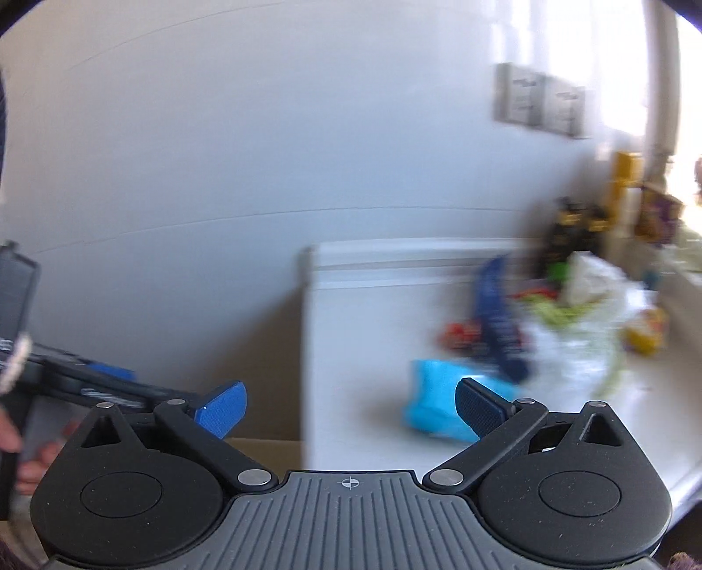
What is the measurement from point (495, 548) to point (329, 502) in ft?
0.097

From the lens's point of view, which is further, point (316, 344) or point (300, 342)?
point (300, 342)

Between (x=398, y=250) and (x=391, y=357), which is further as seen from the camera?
(x=398, y=250)

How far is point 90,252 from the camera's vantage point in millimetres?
389

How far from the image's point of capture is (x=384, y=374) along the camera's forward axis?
0.314 metres

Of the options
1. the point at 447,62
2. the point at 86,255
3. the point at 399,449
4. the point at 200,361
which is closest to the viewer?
the point at 399,449

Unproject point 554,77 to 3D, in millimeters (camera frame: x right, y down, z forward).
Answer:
(271, -312, 309)

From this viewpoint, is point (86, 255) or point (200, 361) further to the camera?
point (200, 361)

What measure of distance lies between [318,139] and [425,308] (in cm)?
24.3

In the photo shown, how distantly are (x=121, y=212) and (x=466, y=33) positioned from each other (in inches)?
20.34

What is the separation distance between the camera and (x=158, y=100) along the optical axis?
292mm

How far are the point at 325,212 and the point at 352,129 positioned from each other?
113 millimetres

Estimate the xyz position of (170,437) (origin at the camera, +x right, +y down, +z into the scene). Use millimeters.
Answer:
(-48, 34, 70)

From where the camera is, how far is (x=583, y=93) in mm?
318

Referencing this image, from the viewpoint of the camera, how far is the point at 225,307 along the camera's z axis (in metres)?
0.472

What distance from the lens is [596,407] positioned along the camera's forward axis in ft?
0.244

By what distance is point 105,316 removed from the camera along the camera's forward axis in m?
0.455

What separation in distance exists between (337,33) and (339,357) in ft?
1.203

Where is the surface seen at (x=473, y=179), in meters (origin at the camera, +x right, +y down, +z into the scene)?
(0.156, -0.169, 0.402)

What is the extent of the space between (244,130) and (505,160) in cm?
34.1

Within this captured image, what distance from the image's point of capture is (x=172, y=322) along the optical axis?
47.7cm

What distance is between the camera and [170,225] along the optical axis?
0.390m

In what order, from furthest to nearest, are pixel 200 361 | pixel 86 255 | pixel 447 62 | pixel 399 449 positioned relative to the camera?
pixel 200 361
pixel 86 255
pixel 447 62
pixel 399 449
